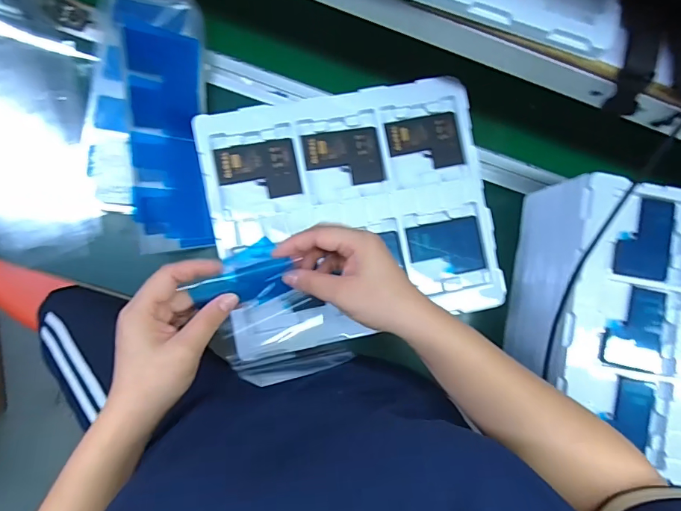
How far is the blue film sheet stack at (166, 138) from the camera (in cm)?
50.8
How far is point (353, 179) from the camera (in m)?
0.482
